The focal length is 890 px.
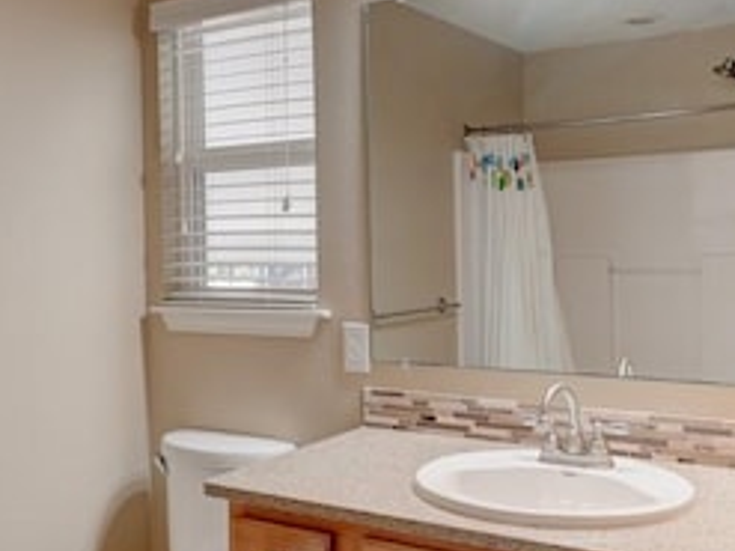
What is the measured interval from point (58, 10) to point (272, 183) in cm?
75

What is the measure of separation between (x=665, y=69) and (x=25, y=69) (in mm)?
1609

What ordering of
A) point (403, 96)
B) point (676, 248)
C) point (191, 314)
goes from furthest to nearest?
1. point (191, 314)
2. point (403, 96)
3. point (676, 248)

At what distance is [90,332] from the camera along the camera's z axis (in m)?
2.53

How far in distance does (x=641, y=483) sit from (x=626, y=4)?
3.22ft

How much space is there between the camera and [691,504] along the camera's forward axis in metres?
1.51

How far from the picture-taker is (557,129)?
1.95 m

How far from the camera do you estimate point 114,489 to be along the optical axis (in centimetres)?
260

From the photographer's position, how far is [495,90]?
2.04m

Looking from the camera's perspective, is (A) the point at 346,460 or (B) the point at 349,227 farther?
(B) the point at 349,227

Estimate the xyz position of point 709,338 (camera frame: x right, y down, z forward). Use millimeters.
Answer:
(694, 125, 1796)

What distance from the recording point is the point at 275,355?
241 centimetres

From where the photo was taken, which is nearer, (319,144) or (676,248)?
(676,248)

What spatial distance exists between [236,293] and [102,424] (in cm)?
54

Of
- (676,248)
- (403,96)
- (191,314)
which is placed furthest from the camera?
(191,314)

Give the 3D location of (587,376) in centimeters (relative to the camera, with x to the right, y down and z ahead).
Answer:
(48, 22, 193)

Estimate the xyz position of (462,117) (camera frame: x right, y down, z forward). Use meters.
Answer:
(0.23, -0.37, 2.09)

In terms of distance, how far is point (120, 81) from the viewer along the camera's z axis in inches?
103

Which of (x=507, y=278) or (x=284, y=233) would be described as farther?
(x=284, y=233)

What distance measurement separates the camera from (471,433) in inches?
81.8

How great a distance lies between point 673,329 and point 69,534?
66.5 inches

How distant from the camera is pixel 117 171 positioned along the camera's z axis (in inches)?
103

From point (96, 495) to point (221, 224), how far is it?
84 centimetres
